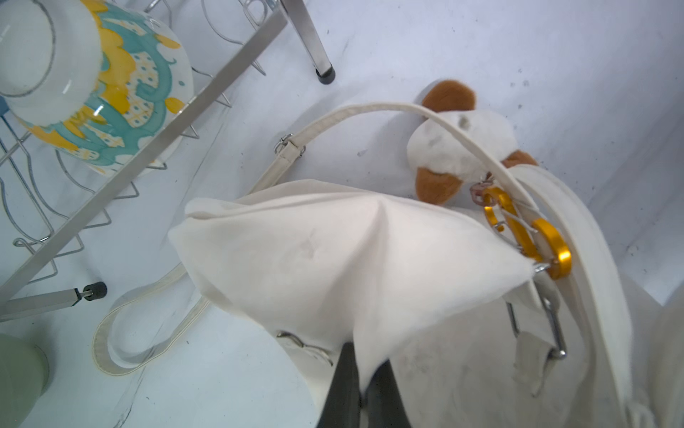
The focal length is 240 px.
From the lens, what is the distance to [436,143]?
16.9 cm

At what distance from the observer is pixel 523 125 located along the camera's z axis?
0.634 feet

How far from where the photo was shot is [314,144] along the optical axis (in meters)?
0.21

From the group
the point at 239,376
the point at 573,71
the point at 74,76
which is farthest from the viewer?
the point at 239,376

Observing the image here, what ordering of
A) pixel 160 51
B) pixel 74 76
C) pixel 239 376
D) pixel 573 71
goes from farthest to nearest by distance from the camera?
pixel 239 376
pixel 573 71
pixel 160 51
pixel 74 76

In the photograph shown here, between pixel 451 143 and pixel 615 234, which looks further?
pixel 615 234

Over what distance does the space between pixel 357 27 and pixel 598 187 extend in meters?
0.23

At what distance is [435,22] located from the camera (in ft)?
0.65

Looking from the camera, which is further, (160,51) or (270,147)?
(270,147)

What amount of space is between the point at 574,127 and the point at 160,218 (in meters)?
0.37

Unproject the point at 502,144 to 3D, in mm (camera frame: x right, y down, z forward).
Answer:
(100, -44, 163)

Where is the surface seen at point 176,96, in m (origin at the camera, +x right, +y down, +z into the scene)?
(-0.122, -0.076, 0.165)

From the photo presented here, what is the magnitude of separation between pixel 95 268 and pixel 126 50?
0.691 ft

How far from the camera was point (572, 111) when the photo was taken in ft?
0.62

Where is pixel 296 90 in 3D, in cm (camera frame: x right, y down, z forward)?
(-5.0, -10.2, 21.1)

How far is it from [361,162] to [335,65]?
8.2 centimetres

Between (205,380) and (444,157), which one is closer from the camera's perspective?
(444,157)

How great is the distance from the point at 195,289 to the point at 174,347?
2.32 inches

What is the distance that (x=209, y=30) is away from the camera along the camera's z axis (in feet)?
0.71

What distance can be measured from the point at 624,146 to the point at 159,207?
15.78 inches

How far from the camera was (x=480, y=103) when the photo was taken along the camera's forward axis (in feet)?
0.64

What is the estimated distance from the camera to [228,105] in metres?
0.22

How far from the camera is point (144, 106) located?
15.2 cm
